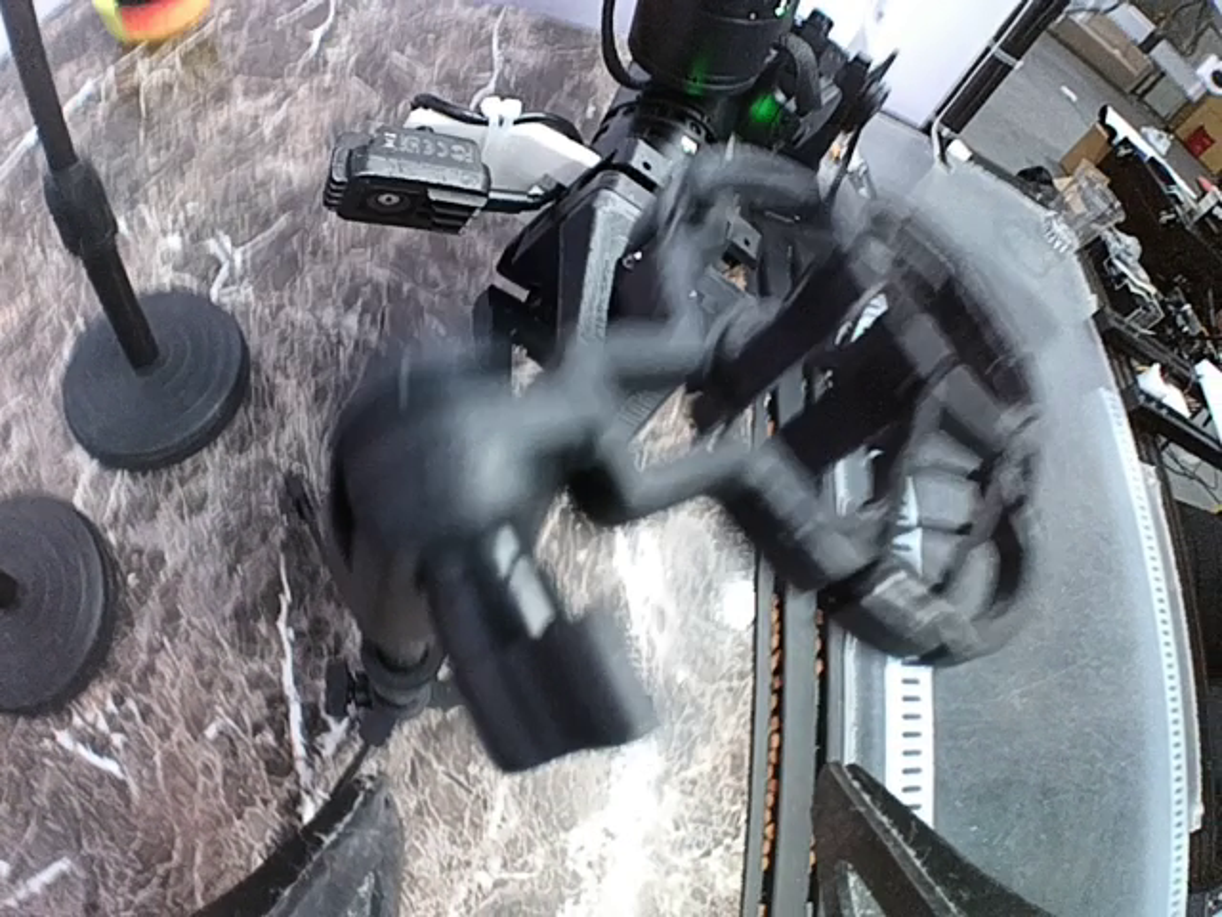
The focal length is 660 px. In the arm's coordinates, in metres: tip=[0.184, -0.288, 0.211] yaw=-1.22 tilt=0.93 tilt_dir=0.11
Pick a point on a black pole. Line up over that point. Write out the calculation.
Black pole: at (79, 201)
Going straight down, the gripper lands at: (474, 782)
Offset right in the picture: about -0.181 m
Offset up in the picture: about 0.174 m
Picture right, in the arm's axes = (cos(yaw), sin(yaw)) = (cos(-1.22), sin(-1.22)) = (0.344, -0.939)
Picture up, in the arm's axes = (-sin(yaw), cos(yaw)) = (0.939, 0.344)
Move = offset right * picture right + offset up * picture up = -0.181 * (0.344, -0.939) + 0.174 * (0.939, 0.344) = (0.101, 0.230) m
Target = tip + move = (0.184, -0.288) + (0.101, 0.230) = (0.285, -0.058) m
Length of the move = sqrt(0.101^2 + 0.230^2) = 0.251 m
Lined up before moving (within 0.02 m)? 0.251 >= 0.02, so no
